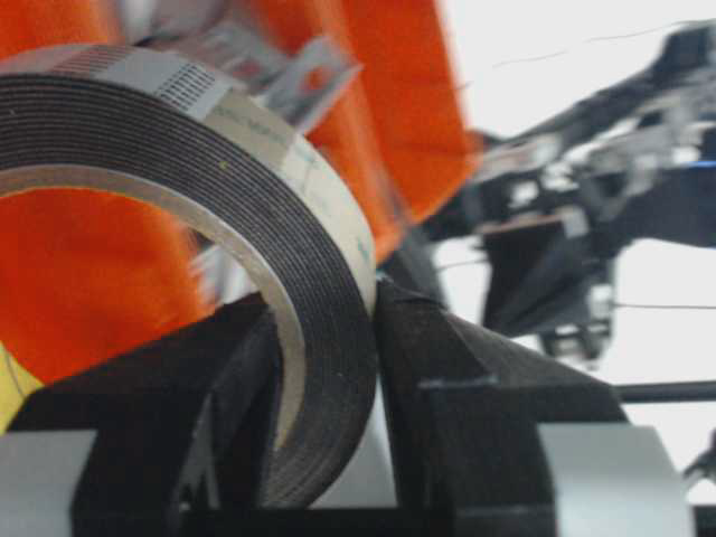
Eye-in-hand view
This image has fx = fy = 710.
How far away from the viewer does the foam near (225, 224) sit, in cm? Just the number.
12.0
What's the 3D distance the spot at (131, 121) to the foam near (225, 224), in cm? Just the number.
2.2
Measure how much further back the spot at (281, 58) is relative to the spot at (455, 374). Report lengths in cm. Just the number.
16.7
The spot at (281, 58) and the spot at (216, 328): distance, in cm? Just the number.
17.0
